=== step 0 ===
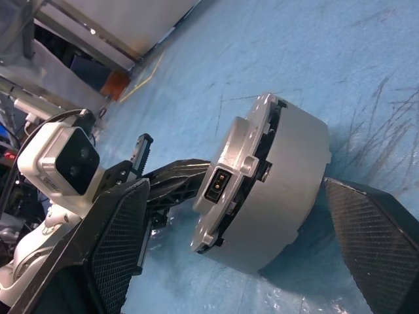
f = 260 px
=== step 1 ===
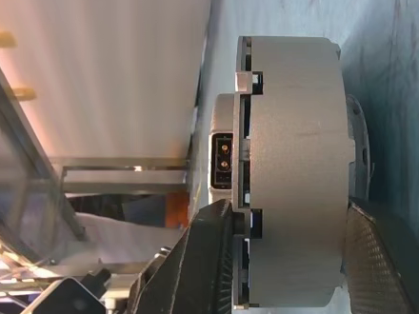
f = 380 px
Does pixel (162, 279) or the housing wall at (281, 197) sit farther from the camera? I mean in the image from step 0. pixel (162, 279)
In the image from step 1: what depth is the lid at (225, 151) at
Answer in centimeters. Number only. 10.7
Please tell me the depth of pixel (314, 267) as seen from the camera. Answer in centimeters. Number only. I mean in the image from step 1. 9.4
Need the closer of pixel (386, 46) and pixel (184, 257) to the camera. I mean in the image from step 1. pixel (184, 257)
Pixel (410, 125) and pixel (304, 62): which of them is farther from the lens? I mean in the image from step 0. pixel (304, 62)
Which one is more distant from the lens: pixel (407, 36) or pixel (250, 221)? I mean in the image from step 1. pixel (407, 36)
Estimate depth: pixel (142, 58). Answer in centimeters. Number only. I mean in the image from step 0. 93.7
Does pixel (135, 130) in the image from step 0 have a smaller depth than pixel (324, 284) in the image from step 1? no
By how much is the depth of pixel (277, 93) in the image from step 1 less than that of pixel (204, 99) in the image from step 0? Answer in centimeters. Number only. 25.2
